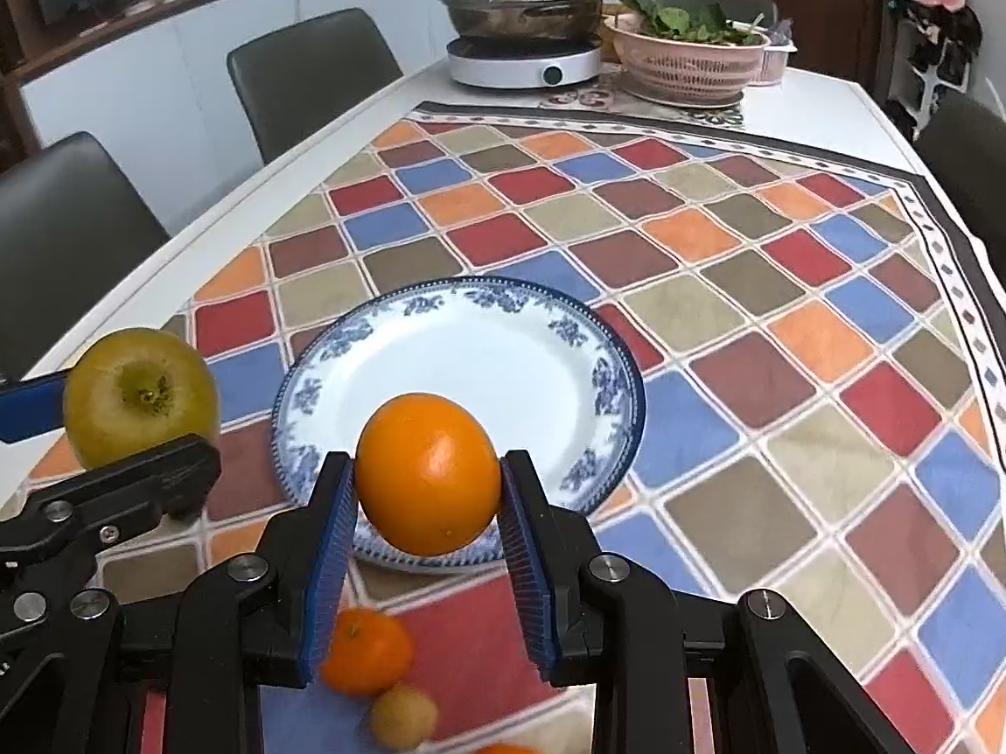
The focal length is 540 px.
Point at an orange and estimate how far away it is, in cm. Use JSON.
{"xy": [428, 485], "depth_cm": 10.2}
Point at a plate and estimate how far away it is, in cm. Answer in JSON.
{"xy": [506, 367], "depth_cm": 33.4}
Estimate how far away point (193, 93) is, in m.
1.05
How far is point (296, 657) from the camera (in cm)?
6.0
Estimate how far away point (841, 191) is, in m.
0.45
